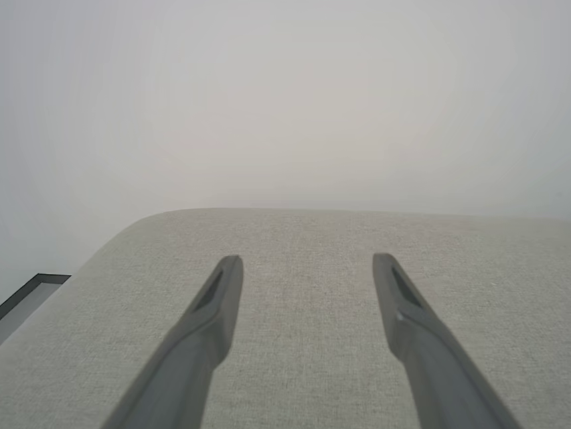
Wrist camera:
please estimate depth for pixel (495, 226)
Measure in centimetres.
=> The estimated depth of pixel (495, 226) from the camera is 40.5 cm.
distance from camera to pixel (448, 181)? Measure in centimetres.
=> Pixel (448, 181) is at a depth of 65.7 cm.
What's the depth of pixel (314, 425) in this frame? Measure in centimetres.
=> The z-distance from the camera to pixel (314, 425) is 21.3 cm.
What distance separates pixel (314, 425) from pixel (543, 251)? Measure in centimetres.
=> Pixel (314, 425) and pixel (543, 251) are 31.9 cm apart.
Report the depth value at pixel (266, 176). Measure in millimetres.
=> Pixel (266, 176) is at a depth of 713 mm.
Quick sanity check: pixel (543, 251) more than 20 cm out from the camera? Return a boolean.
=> true
